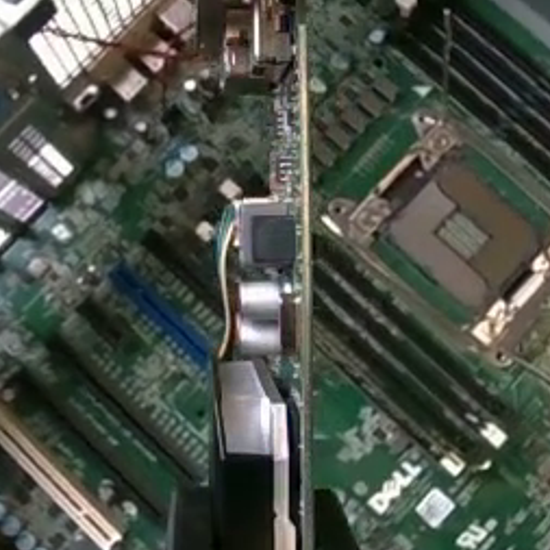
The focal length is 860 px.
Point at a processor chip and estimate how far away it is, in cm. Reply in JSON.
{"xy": [459, 231], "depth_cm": 37.6}
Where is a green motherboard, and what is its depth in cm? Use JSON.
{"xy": [546, 305], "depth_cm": 36.8}
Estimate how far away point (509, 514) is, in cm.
35.7
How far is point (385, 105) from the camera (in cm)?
38.8
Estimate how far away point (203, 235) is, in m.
0.36
